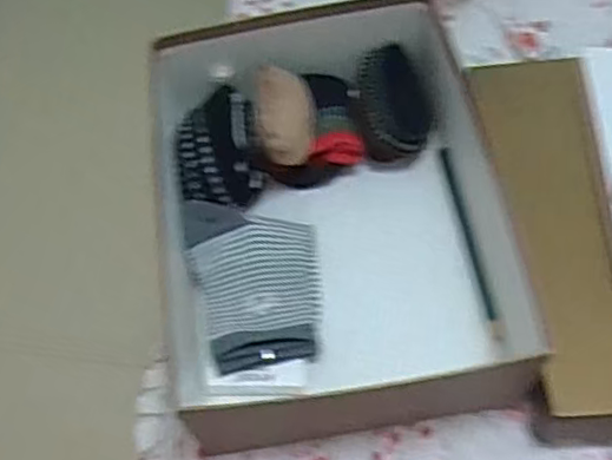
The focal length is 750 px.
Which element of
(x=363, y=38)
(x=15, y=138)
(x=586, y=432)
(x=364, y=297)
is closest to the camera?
(x=586, y=432)

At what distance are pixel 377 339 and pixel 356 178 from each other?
5.48 inches

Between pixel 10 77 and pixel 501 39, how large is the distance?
1.164 m

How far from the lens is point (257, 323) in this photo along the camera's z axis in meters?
0.522

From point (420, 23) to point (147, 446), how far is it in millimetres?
403

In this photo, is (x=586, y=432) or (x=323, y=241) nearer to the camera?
(x=586, y=432)

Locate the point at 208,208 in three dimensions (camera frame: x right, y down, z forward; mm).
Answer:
(-74, -16, 564)

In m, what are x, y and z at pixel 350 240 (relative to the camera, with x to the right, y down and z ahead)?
(0.034, 0.008, 0.569)

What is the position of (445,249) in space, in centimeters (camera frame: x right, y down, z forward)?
(10.4, 1.5, 56.2)

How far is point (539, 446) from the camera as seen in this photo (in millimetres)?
489

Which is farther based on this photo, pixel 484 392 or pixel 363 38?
pixel 363 38

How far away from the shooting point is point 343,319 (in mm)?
536

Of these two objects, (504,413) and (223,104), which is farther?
(223,104)

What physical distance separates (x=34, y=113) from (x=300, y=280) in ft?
3.919

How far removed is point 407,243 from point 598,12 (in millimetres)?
278

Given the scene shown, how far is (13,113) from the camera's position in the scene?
1.515 meters

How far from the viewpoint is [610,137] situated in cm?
53.3

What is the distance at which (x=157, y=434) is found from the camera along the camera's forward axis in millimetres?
604

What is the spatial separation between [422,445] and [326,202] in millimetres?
197

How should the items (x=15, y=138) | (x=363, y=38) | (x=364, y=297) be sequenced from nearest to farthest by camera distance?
(x=364, y=297) < (x=363, y=38) < (x=15, y=138)

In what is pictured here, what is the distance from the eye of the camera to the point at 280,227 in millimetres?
568

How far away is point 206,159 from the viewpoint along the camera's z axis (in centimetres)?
55.7

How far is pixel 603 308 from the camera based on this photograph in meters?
0.483
